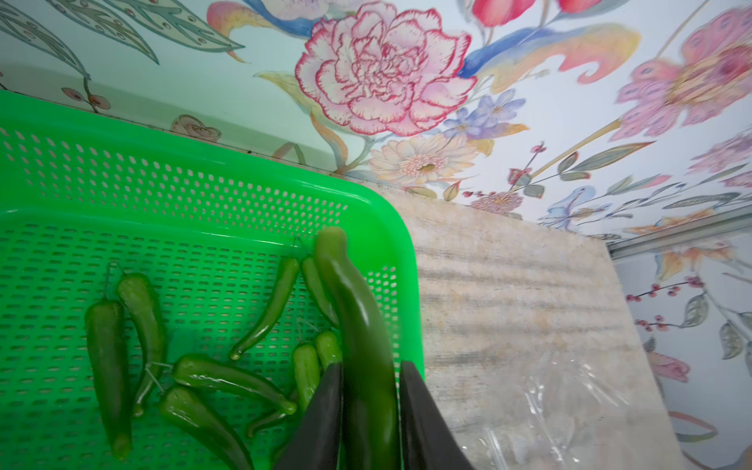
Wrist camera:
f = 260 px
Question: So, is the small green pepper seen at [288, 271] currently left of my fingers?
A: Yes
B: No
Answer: A

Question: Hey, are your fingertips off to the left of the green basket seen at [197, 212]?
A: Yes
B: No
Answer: B

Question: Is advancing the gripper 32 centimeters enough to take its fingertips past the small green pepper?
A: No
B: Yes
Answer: B

